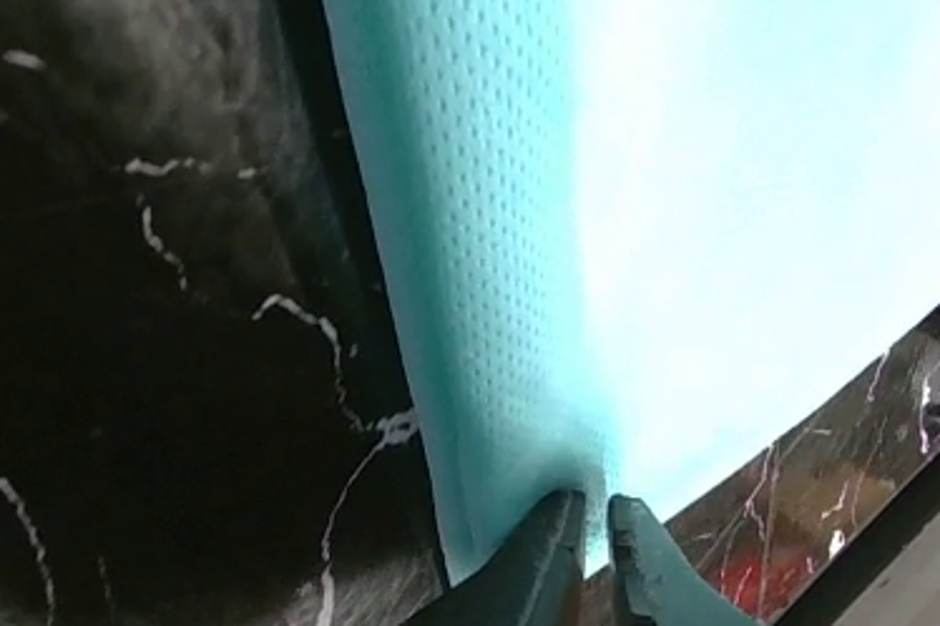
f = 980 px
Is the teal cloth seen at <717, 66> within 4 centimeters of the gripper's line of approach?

No.

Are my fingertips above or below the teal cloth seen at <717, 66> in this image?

Below.

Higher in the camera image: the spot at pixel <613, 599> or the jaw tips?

The jaw tips.

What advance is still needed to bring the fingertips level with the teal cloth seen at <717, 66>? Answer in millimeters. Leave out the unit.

28

